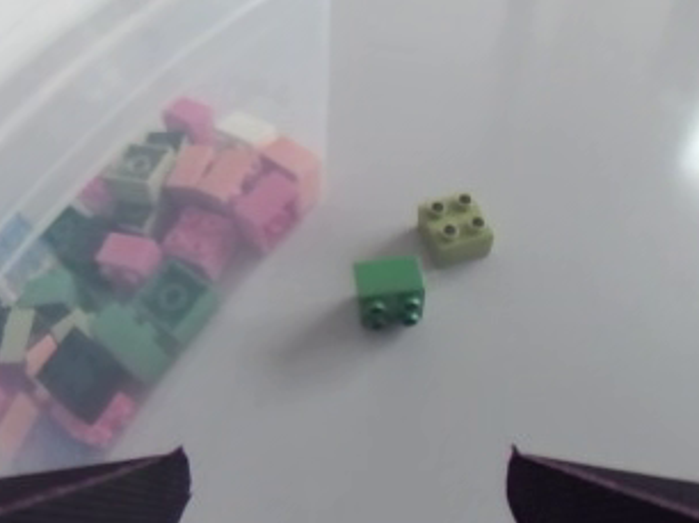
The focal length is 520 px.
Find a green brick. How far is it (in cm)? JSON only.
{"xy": [391, 277], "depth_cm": 23.8}
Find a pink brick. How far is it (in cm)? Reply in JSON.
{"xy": [202, 234], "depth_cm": 21.5}
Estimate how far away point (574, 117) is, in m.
0.318
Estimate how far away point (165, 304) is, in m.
0.223
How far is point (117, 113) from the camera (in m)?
0.121
